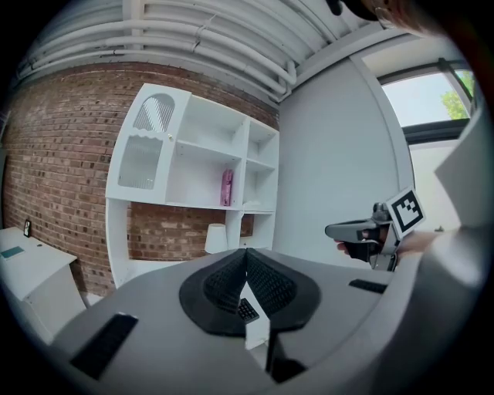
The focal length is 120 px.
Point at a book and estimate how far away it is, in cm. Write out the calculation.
Position in the image: (228, 188)
Endpoints: (224, 206), (228, 169)
Size in pixels = √((228 - 224)² + (206 - 169)²) = 37 px
Actual size ≈ 24.0 cm
Distance = focal length × actual size / size in pixels = 120 × 24.0 / 37 = 77.8 cm
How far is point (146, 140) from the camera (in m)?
0.423
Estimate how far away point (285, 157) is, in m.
1.210
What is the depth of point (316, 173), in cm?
90.5
